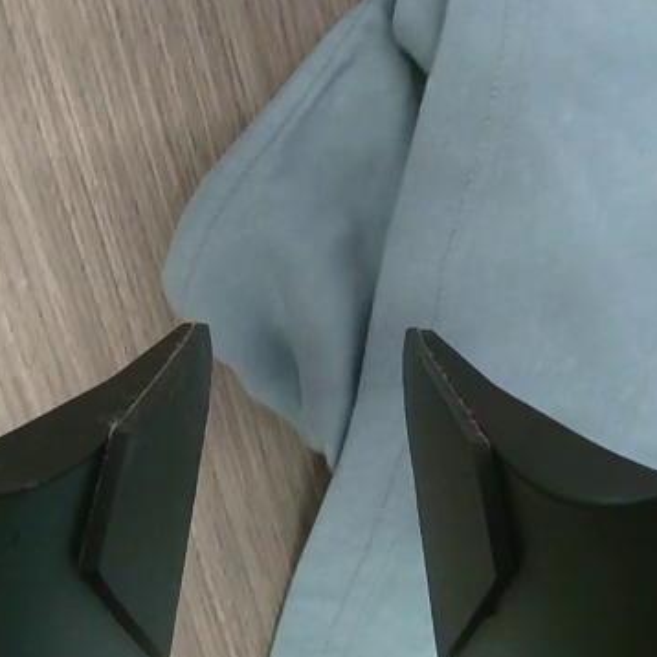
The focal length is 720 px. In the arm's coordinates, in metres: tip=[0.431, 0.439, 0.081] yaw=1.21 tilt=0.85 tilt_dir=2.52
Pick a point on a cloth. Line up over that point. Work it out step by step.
Cloth: at (593, 147)
Spot straight below the gripper: (264, 319)
Gap right in the image ≈ 0.093 m
Gap up in the image ≈ 0.047 m
Image right, in the arm's axes = (cos(yaw), sin(yaw)) = (cos(1.21), sin(1.21)) = (0.353, 0.936)
Image up, in the arm's axes = (-sin(yaw), cos(yaw)) = (-0.936, 0.353)
Move = gap right × image right + gap up × image up = 0.093 × (0.353, 0.936) + 0.047 × (-0.936, 0.353) = (-0.011, 0.104) m
New position = tip + move = (0.431, 0.439) + (-0.011, 0.104) = (0.420, 0.543) m
Distance to move = √((-0.011)² + 0.104²) = 0.105 m
Already lined up (within 0.02 m)? 0.105 ≥ 0.02, so no
